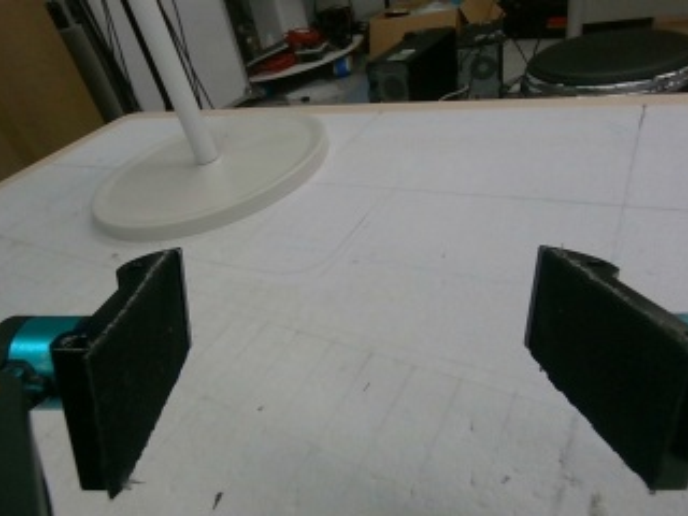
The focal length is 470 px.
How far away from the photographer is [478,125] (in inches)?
14.37

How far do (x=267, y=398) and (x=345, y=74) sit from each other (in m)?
2.91

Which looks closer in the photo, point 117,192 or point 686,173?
point 686,173

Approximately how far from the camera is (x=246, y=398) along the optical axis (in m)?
0.20

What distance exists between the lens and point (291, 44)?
2871mm

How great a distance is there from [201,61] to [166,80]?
243.4 cm

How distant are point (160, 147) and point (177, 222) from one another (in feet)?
0.62

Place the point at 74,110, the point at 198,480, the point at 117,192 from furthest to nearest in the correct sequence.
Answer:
the point at 74,110 → the point at 117,192 → the point at 198,480

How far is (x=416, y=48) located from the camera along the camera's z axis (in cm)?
169.1

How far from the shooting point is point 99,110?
1871mm

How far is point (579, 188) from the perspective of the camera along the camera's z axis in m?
0.27

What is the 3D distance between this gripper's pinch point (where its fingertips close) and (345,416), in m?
0.09

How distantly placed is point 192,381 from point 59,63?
198.9 cm

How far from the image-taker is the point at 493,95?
5.688 ft

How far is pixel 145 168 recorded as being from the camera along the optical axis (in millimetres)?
428

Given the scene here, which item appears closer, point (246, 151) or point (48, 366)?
point (48, 366)

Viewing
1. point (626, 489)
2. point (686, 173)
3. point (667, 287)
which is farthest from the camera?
point (686, 173)

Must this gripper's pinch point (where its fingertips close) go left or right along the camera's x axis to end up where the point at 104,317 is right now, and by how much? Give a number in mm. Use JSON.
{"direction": "left", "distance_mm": 39}

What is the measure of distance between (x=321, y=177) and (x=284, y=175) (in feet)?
0.09

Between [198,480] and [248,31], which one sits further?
[248,31]

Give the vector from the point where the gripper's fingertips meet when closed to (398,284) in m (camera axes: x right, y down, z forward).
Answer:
(0.027, 0.007, 0.123)

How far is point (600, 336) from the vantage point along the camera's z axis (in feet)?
0.27

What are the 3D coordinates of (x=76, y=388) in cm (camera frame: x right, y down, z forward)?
(-3.8, 1.9, 6.4)

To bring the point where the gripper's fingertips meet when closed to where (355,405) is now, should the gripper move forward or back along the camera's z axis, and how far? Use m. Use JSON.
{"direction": "forward", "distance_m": 0.071}

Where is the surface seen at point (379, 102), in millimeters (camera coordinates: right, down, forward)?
(125, -564, 1702)

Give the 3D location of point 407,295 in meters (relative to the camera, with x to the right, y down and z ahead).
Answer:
(0.030, 0.018, 0.228)

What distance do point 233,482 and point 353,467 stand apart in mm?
44
